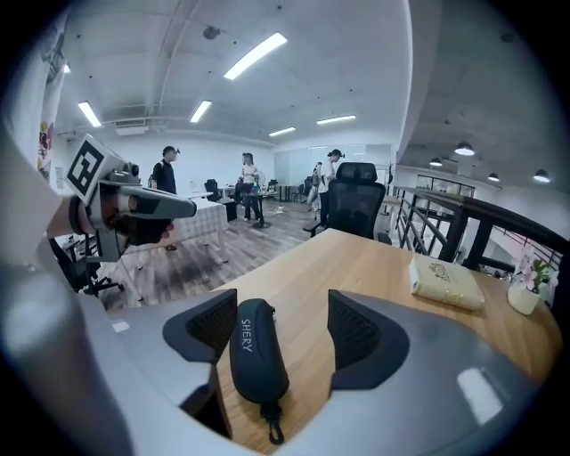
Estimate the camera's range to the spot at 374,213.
Roughly 1038 millimeters.
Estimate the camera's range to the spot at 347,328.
Roughly 60 millimeters.
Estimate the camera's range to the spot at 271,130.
Roughly 5219 millimeters.
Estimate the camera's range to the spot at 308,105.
Roughly 3596 millimeters.
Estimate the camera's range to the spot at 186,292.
Roughly 1159 millimeters.
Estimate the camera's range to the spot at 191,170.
Roughly 3977 millimeters.
